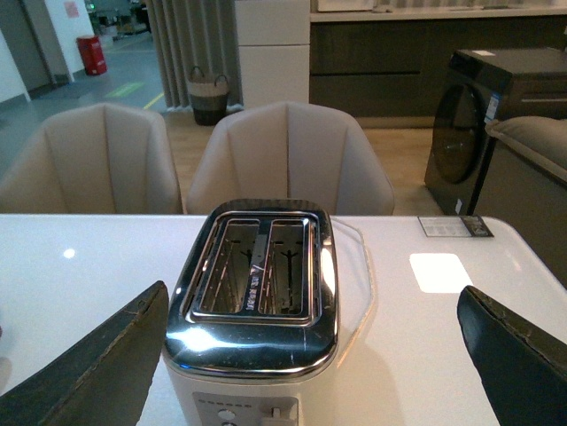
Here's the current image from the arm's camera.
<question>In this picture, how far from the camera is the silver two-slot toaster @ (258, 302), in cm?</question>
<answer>around 30.8 cm</answer>
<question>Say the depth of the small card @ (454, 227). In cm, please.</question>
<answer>around 71.5 cm</answer>
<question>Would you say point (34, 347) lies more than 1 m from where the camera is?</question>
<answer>no</answer>
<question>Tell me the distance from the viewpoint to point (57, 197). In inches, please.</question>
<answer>around 37.4 in</answer>
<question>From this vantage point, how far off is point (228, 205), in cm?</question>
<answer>around 44.0 cm</answer>
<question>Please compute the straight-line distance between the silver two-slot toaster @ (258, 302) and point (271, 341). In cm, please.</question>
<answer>around 4.3 cm</answer>
